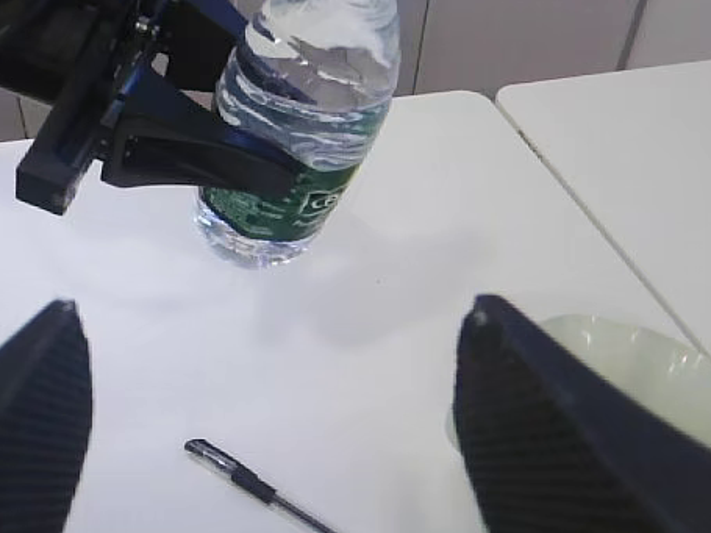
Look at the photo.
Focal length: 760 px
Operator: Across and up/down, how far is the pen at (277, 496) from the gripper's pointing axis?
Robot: Move 0.3 inches right and 13.1 inches down.
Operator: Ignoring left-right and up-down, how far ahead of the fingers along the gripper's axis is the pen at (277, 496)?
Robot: Roughly 10.4 inches ahead of the tips.
